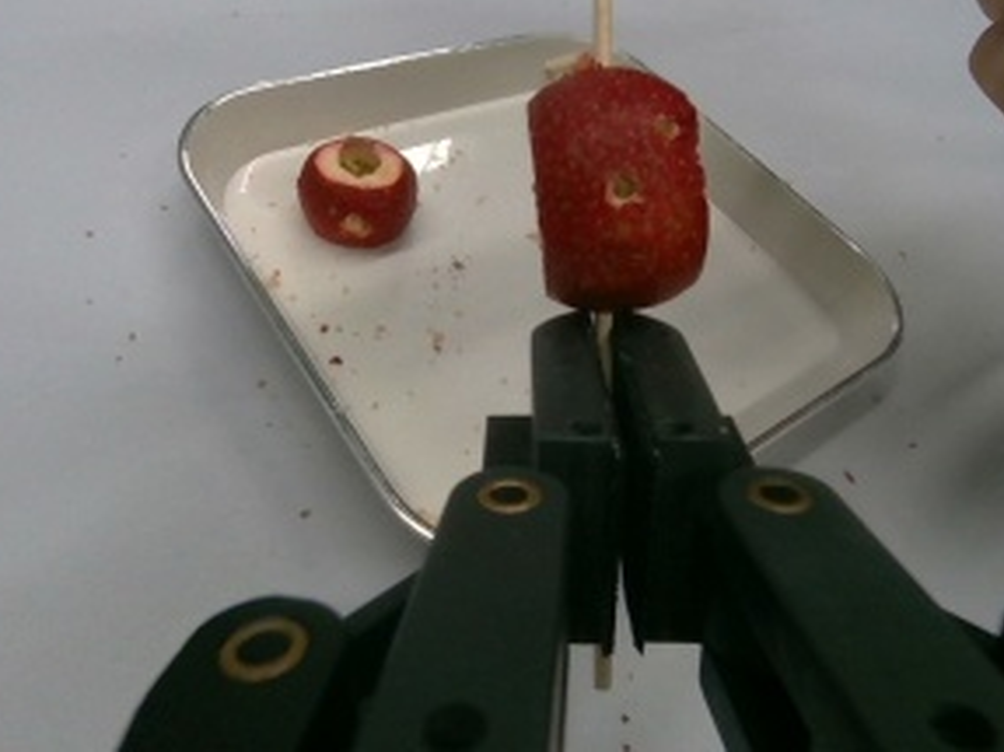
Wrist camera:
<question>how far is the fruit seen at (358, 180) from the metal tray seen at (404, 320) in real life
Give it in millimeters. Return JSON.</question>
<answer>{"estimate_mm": 36}</answer>
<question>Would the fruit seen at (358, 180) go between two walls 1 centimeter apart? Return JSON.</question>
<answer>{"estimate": false}</answer>
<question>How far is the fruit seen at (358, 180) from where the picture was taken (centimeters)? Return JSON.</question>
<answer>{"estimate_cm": 18.4}</answer>
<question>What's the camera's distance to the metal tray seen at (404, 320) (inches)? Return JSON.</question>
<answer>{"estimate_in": 7.2}</answer>
